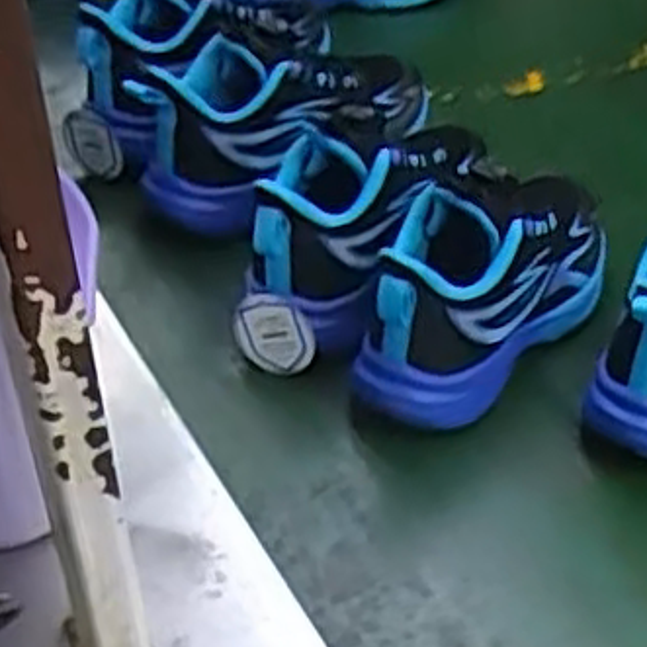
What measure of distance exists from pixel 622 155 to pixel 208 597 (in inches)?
21.28

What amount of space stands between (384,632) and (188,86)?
39.3 cm

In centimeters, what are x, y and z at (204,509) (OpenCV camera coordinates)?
(-5.8, 9.2, 59.5)

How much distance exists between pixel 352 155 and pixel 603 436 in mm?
212

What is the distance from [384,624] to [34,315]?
26.7 cm

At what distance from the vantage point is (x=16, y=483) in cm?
53.3

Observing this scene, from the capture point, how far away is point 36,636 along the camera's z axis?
1.745ft

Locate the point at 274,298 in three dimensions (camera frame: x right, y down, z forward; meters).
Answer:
(-0.026, -0.013, 0.688)

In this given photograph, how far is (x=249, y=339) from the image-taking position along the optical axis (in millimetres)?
706

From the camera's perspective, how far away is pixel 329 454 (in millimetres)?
655

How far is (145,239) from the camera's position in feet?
2.702

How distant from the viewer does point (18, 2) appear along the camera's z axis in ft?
1.003

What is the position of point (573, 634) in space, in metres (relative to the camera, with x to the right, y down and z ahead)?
(0.117, 0.146, 0.545)

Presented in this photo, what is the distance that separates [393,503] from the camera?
0.611 meters

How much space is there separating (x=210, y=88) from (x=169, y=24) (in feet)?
0.291

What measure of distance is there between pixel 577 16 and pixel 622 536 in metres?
0.711

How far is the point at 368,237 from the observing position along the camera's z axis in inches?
27.11

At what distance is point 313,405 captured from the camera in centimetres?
68.8
